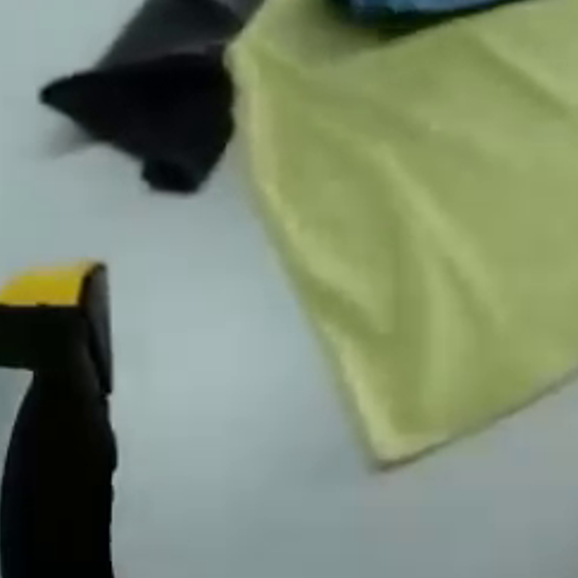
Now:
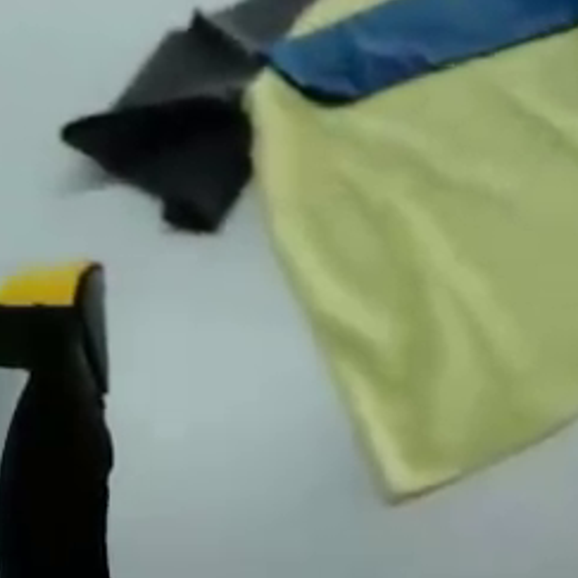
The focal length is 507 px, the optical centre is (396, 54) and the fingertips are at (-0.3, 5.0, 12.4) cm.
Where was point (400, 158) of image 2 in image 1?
[383, 116]
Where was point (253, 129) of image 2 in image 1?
[234, 87]
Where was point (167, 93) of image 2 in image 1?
[148, 53]
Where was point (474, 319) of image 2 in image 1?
[459, 279]
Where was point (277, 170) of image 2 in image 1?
[259, 128]
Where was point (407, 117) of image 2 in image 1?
[390, 76]
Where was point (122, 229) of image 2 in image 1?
[105, 190]
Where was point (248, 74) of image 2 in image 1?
[229, 34]
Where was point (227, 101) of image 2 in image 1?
[208, 58]
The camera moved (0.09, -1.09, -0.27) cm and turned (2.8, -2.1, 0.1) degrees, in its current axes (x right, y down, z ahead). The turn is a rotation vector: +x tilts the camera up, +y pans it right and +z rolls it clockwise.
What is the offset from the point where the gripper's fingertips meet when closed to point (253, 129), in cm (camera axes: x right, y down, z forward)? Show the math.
In image 1: (234, 87)
Lens distortion: too large to triangulate
Depth ≈ 30.0 cm
Right of the camera ≈ -8.8 cm
Down from the camera ≈ 4.6 cm
Offset = (right, down, depth) − fingertips = (-8.8, 4.6, 30.0) − (-0.3, 5.0, 12.4) = (-8.5, -0.4, 17.6) cm
Is that point where the fingertips would close? no
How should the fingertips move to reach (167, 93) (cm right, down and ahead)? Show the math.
In image 1: (148, 53)
Lens distortion: too large to triangulate
Depth ≈ 32.4 cm
Right of the camera ≈ -15.8 cm
Down from the camera ≈ 2.7 cm
Offset = (right, down, depth) − fingertips = (-15.8, 2.7, 32.4) − (-0.3, 5.0, 12.4) = (-15.5, -2.3, 20.0) cm
Is that point where the fingertips would close? no
